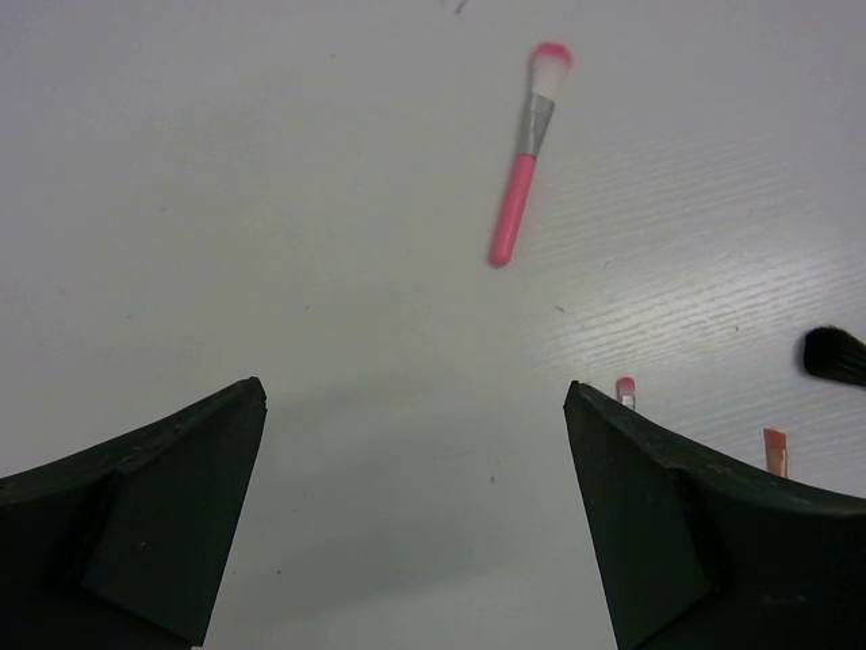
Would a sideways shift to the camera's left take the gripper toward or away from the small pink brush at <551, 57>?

Away from.

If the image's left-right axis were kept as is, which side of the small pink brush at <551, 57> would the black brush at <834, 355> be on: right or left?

Right.

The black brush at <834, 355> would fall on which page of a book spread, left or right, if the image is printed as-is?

Right.

